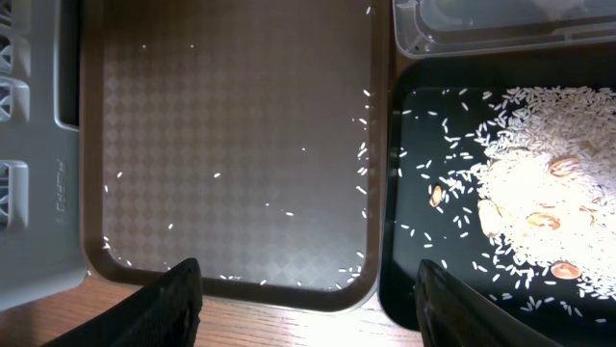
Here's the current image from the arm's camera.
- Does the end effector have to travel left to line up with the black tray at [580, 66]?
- Nope.
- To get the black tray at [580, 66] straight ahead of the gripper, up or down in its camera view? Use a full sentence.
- Judging by the wrist camera, the tool tip reaches alignment with the black tray at [580, 66] by moving up.
